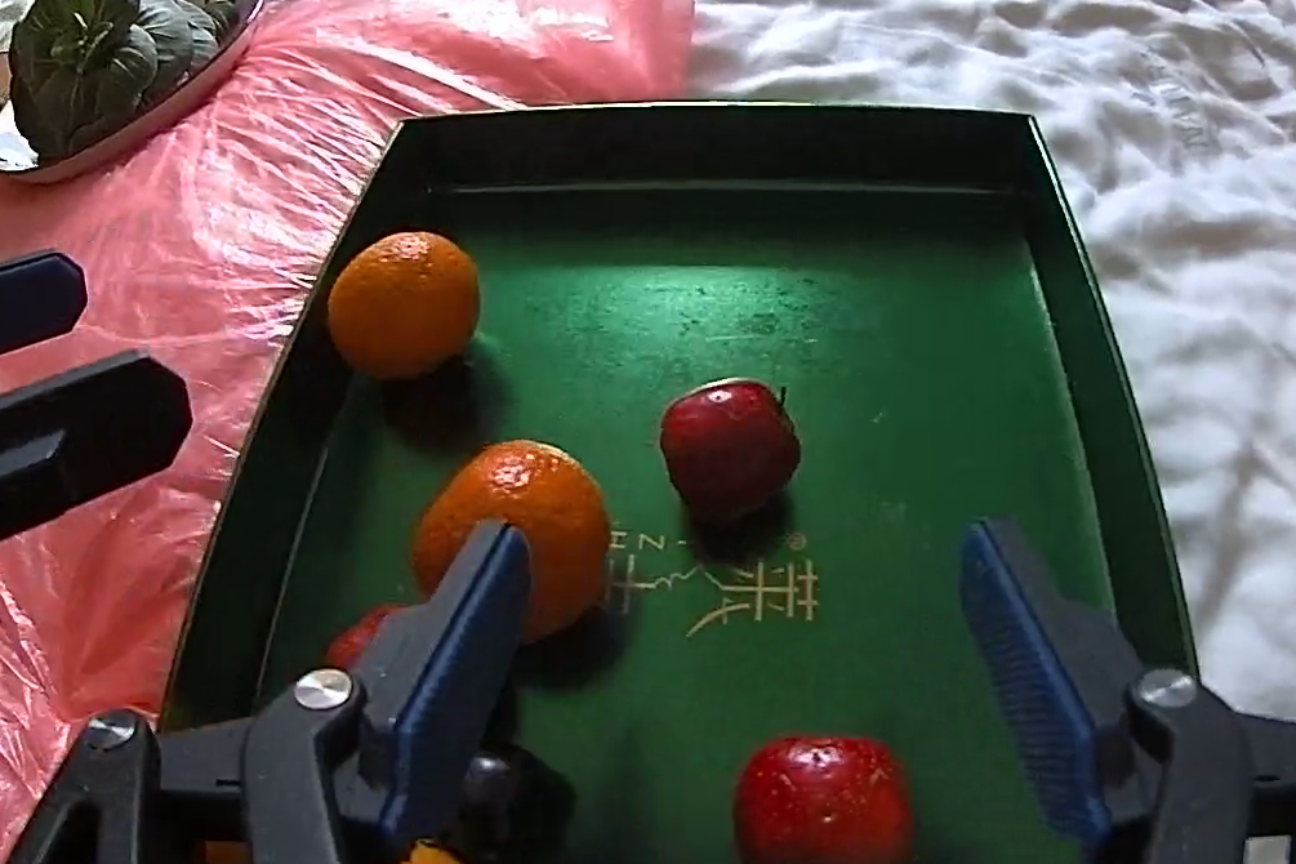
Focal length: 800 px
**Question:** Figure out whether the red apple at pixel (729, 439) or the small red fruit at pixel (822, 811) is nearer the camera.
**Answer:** the small red fruit

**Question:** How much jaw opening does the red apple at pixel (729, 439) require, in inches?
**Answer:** approximately 1.2 in

